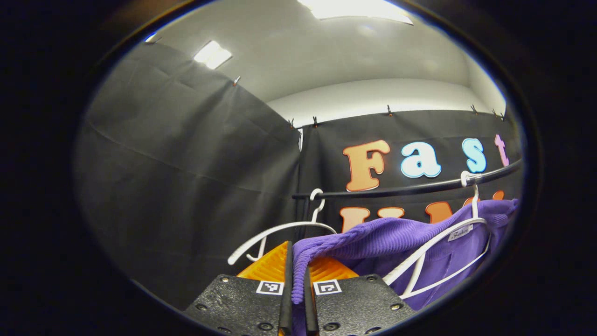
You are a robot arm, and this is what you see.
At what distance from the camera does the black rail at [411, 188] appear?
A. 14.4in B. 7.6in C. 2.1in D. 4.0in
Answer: B
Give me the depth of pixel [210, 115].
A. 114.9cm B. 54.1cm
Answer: B
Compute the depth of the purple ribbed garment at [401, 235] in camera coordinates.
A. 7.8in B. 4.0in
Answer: B
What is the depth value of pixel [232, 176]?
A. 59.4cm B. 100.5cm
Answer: A
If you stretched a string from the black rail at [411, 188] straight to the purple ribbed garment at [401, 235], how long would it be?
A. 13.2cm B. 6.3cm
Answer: A
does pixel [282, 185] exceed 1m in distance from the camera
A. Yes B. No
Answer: B
